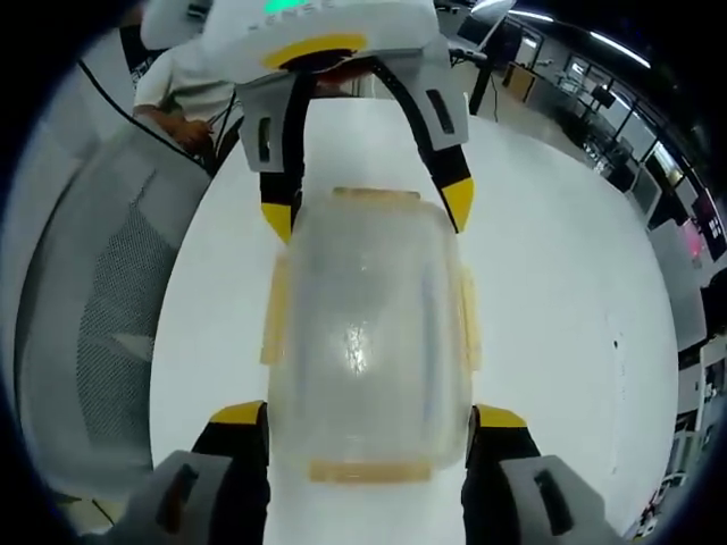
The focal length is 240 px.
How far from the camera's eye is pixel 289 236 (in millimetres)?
160

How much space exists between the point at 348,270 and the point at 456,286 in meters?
0.08

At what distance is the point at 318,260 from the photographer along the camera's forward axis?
172 millimetres

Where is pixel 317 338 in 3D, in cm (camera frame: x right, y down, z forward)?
(-3.2, 3.3, 15.6)

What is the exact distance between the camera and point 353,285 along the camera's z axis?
0.17 metres

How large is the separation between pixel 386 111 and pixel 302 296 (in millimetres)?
392

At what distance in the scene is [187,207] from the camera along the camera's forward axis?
0.25 metres

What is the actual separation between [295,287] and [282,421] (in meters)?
0.09

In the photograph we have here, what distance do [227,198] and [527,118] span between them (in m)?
3.68

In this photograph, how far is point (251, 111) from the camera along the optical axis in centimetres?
9.1

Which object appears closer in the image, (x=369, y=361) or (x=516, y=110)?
(x=369, y=361)

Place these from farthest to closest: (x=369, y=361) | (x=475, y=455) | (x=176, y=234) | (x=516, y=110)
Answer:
1. (x=516, y=110)
2. (x=176, y=234)
3. (x=369, y=361)
4. (x=475, y=455)

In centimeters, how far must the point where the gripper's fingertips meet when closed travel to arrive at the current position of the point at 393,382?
1.8

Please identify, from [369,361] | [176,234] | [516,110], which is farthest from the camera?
[516,110]

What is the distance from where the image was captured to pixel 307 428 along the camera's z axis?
13.2 centimetres

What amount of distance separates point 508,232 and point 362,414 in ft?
0.85

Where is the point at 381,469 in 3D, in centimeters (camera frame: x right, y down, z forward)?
(1.0, 11.1, 11.7)

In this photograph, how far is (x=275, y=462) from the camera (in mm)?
136

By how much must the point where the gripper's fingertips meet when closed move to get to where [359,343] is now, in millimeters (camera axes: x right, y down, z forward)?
(-15, -20, 28)

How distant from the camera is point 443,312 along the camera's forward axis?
0.537 ft

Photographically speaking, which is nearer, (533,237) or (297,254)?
(297,254)

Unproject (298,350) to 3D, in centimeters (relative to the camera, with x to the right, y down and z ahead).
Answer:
(-4.4, 4.1, 15.2)

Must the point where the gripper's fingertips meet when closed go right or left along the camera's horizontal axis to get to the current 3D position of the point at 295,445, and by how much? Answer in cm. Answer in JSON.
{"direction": "left", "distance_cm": 5.6}

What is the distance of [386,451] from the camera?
4.88 inches

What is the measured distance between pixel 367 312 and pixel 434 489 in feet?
0.54

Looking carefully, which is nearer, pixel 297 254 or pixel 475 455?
pixel 475 455

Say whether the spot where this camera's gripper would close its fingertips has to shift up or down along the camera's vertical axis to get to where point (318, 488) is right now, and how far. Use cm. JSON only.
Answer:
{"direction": "down", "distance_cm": 10.3}
